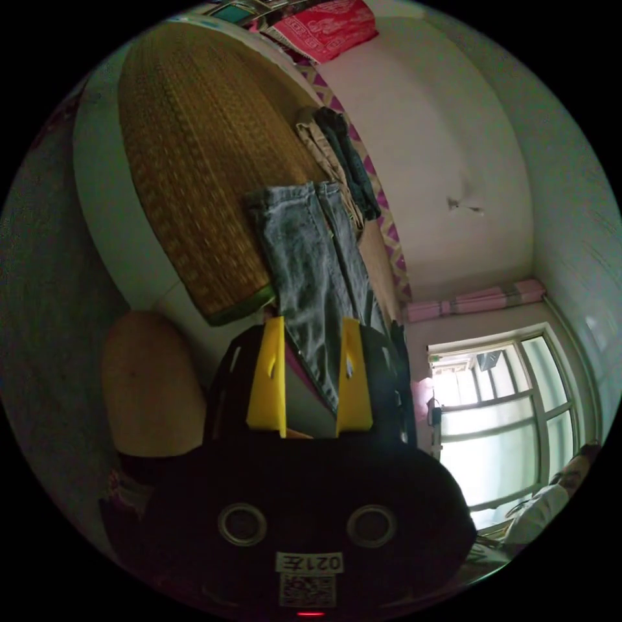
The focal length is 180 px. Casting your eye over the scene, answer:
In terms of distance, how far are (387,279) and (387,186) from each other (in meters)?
1.292

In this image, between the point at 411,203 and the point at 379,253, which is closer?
the point at 379,253

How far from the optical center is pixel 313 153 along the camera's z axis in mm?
387

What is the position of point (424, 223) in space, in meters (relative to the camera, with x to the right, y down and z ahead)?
(1.360, -1.128, 1.858)

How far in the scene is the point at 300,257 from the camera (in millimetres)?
253

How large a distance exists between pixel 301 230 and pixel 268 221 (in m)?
0.102

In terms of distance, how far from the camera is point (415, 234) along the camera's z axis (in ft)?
6.496

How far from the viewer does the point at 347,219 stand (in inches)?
22.17

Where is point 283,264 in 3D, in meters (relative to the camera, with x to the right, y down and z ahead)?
(-0.036, -0.061, 0.211)

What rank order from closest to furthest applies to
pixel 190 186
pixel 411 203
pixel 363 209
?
pixel 190 186 → pixel 363 209 → pixel 411 203

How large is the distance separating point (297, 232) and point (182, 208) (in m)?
0.160

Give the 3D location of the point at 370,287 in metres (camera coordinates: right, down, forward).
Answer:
(0.234, -0.118, 0.743)

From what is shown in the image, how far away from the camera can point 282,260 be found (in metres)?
0.208

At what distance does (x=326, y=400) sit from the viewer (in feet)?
1.078

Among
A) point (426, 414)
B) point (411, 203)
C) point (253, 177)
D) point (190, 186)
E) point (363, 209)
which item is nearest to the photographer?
point (190, 186)

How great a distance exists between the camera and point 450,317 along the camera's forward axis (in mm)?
2070

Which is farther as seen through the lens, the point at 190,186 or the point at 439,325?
the point at 439,325

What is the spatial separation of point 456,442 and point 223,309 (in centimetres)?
225.9

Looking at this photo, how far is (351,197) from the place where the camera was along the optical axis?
582 millimetres

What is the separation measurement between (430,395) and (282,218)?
5.676 feet

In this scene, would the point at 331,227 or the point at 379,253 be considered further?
the point at 379,253

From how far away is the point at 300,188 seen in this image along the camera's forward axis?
0.254 m

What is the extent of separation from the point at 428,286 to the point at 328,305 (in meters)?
2.533
